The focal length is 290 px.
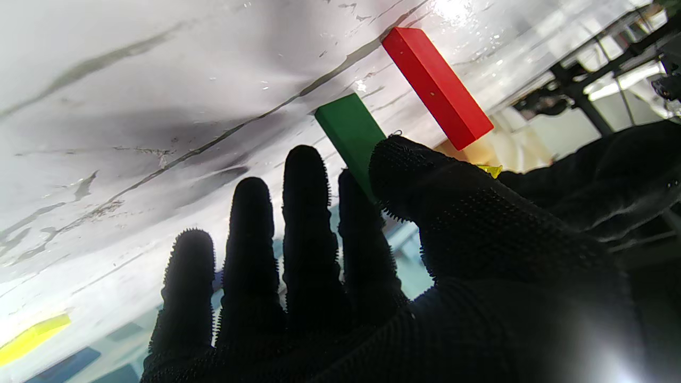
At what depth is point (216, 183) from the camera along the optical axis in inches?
5.06

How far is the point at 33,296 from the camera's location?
123 mm

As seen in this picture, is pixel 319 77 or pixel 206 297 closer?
pixel 319 77

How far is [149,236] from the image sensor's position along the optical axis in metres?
0.142

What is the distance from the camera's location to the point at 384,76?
0.414 ft

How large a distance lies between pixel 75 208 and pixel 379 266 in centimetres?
9.9

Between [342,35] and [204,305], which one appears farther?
[204,305]

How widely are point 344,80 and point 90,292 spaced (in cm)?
18.9

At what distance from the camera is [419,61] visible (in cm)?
9.0

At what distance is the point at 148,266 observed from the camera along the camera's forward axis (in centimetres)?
19.3

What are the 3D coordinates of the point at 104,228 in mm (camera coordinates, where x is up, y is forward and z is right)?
(-13, 103, -81)

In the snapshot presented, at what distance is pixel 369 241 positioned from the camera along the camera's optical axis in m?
0.114

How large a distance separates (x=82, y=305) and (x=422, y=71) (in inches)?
9.35

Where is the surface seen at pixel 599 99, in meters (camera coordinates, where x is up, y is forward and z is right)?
(0.291, 0.907, 0.851)

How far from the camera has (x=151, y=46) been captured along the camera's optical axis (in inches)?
1.96

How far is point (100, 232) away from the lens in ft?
0.343

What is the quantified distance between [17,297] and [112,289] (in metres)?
0.088

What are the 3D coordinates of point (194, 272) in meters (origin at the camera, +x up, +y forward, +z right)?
(-0.032, 0.117, -0.055)

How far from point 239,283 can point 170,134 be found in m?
0.060

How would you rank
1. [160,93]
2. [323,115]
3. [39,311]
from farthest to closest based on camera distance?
[39,311] > [323,115] > [160,93]

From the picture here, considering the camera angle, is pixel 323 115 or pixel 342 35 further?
pixel 323 115

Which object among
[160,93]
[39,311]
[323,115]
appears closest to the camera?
[160,93]

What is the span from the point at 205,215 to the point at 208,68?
0.119 metres
